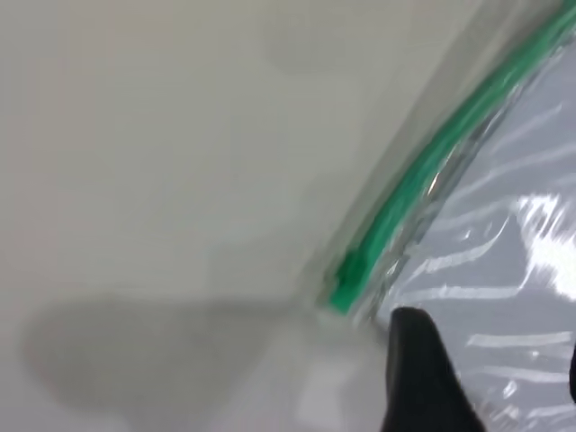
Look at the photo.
Point 517,240 sits 8 inches from the camera.
The z-distance from the camera to point 239,218 is 8 inches.
From where the picture was taken, point 350,263 is about 8 inches away.
Point 58,321 sits 7 inches from the camera.
Of point 552,181 and point 68,256, the shallower in depth is point 68,256.
The distance of point 68,256 from point 350,263 is about 4 inches.
